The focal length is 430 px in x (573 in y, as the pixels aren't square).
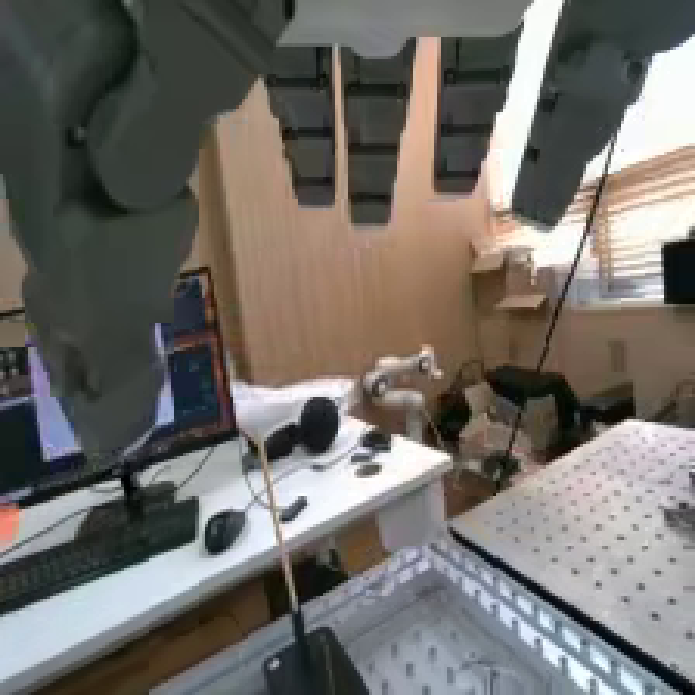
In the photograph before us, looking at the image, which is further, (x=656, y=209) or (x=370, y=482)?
(x=656, y=209)

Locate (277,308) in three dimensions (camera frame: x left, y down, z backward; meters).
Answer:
(0.458, -0.174, -2.631)

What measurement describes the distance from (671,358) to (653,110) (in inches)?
39.88

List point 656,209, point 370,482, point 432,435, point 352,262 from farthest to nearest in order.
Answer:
point 432,435 → point 352,262 → point 656,209 → point 370,482

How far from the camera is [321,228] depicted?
2770mm

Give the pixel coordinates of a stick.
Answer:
[277,529]

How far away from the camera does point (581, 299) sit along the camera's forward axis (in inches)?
106.83

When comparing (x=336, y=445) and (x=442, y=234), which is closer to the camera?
(x=336, y=445)

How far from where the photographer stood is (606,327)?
254.5 centimetres

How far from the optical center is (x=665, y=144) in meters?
2.222

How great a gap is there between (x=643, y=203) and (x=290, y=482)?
7.862 feet

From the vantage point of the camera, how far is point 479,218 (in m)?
3.455

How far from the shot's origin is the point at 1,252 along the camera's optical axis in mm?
2170

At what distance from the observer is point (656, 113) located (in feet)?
7.405

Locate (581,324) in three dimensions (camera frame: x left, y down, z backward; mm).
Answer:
(-1460, -104, -2686)

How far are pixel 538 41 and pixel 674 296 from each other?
1.610 m

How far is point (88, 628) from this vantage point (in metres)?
0.623

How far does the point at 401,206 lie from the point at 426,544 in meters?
2.751
